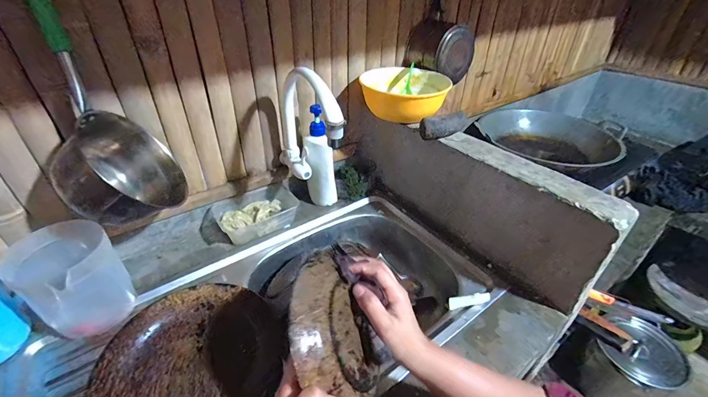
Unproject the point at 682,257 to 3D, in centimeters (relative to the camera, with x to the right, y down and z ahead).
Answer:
(123.9, 22.4, 122.0)

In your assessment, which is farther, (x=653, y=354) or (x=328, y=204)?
(x=653, y=354)

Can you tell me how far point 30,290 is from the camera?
0.45m

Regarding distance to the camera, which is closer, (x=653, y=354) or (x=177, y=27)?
(x=177, y=27)

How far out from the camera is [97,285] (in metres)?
0.52

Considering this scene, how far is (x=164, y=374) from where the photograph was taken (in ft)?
1.18

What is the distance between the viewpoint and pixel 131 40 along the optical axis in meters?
0.51

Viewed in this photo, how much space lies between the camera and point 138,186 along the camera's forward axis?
22.68 inches

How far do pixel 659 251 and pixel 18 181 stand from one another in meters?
1.91

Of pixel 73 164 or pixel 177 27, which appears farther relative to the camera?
pixel 177 27

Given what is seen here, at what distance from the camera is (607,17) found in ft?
4.81

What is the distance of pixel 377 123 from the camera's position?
2.640 ft

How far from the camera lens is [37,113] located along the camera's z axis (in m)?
0.48

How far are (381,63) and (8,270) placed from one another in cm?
79.7

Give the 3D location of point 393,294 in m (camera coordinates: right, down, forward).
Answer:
(0.047, 0.113, 0.381)

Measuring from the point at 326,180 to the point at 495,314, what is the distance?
1.468ft

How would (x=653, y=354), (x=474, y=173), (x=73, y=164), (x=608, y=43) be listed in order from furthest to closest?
(x=608, y=43)
(x=653, y=354)
(x=474, y=173)
(x=73, y=164)

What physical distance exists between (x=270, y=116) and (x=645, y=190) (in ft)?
4.52

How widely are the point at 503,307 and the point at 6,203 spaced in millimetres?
835

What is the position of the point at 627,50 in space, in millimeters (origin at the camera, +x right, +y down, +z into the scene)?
(1496, -809, 1767)

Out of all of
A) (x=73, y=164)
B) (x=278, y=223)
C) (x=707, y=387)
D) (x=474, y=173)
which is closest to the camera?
(x=73, y=164)

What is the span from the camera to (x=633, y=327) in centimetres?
124.4

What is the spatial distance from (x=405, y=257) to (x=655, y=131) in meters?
1.79
